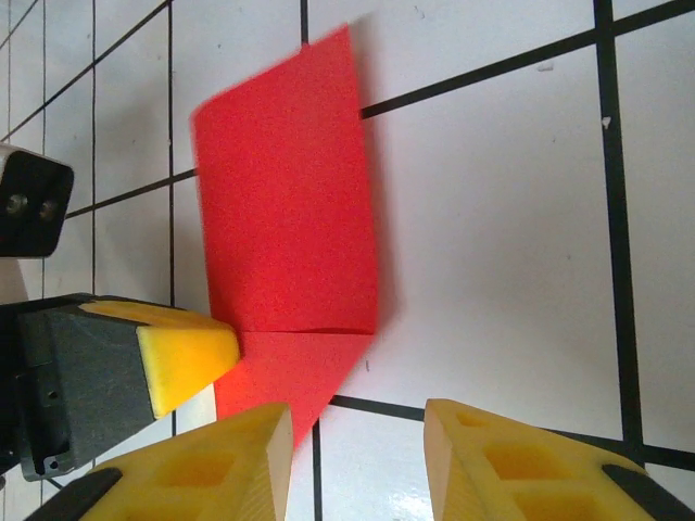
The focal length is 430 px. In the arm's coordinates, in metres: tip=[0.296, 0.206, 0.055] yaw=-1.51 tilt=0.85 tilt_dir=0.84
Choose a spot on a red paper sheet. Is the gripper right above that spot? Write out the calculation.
Red paper sheet: at (286, 201)
Spot straight below the gripper: (448, 390)
Offset right in the picture ≈ -0.062 m
Offset up in the picture ≈ 0.067 m
Picture right, in the arm's axes = (cos(yaw), sin(yaw)) = (cos(-1.51), sin(-1.51)) = (0.061, -0.998)
Picture up, in the arm's axes = (-sin(yaw), cos(yaw)) = (0.998, 0.061)
Move = offset right · picture right + offset up · picture up = -0.062 · (0.061, -0.998) + 0.067 · (0.998, 0.061) = (0.063, 0.066) m
Target = tip + move = (0.296, 0.206) + (0.063, 0.066) = (0.359, 0.272) m
Distance to move = √(0.063² + 0.066²) = 0.091 m
Lined up (within 0.02 m)? 0.091 ≥ 0.02, so no
